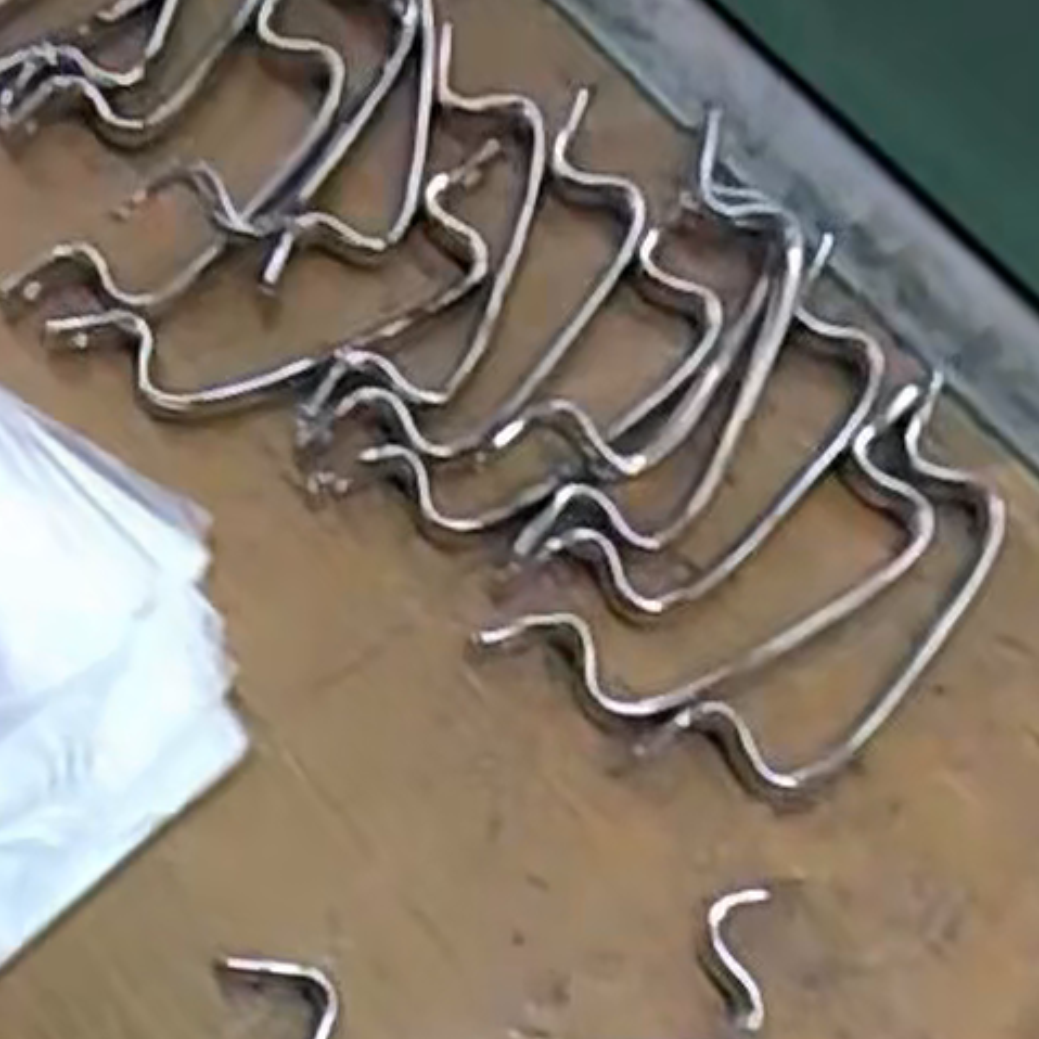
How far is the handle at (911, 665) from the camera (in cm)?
42.1
